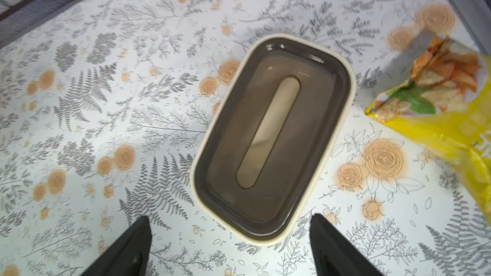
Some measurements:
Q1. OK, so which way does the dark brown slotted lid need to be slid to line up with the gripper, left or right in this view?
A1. left

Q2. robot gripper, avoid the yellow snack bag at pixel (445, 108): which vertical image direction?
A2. down

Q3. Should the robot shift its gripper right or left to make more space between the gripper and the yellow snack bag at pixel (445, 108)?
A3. left

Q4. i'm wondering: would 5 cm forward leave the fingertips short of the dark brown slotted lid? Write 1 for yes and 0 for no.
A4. 1

